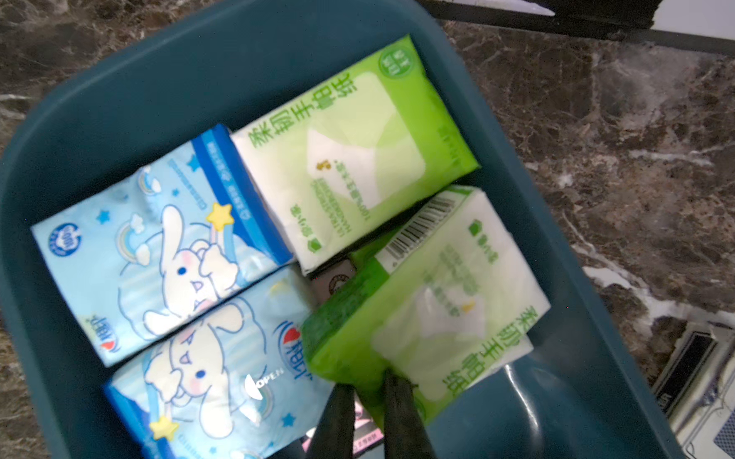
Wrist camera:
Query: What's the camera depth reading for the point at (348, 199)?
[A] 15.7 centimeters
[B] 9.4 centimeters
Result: B
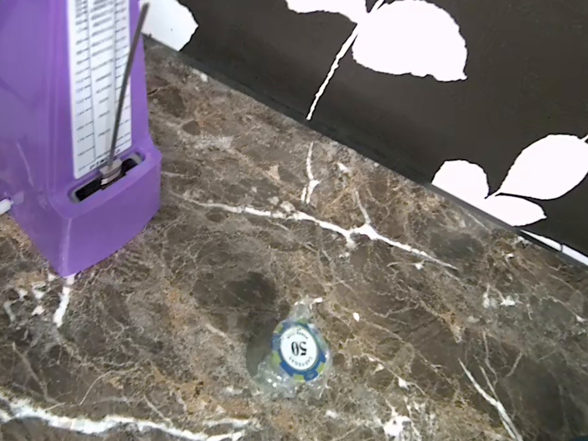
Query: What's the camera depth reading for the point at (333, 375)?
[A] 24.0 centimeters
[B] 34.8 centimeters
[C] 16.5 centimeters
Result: B
